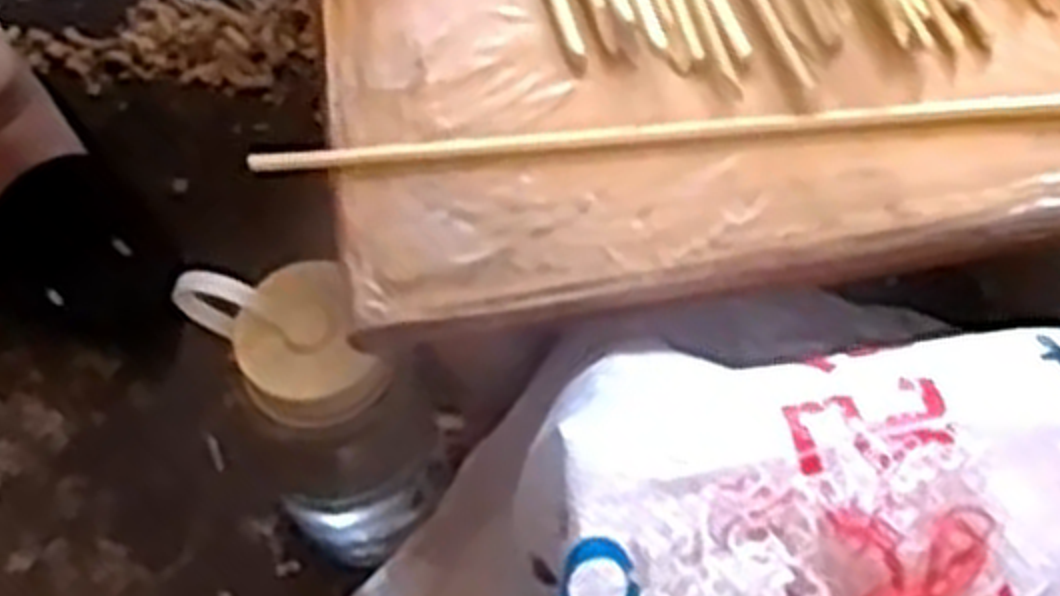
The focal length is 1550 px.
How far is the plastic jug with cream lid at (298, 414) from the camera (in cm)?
70.9
